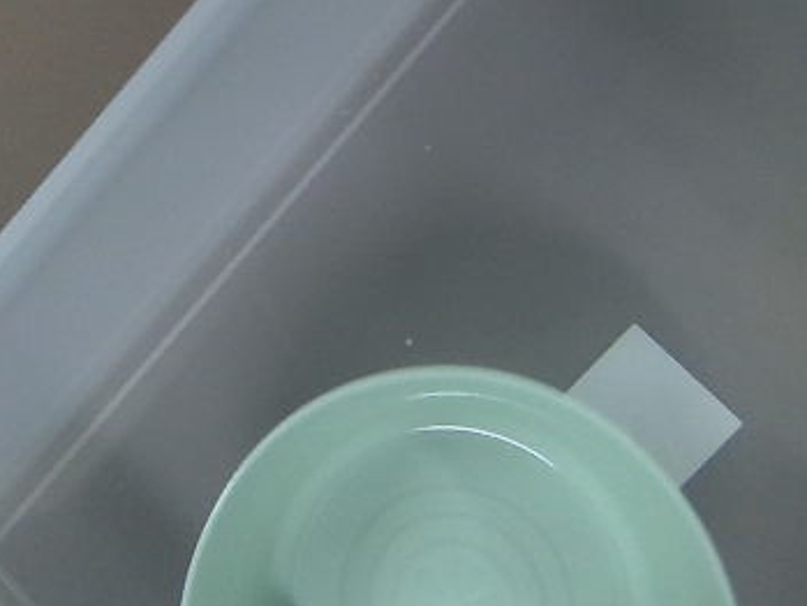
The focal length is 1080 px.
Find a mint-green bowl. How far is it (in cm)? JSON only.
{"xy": [463, 540], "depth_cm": 26.1}
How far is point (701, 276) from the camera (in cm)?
27.1
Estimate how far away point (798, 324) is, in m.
0.264
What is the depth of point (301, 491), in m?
0.252
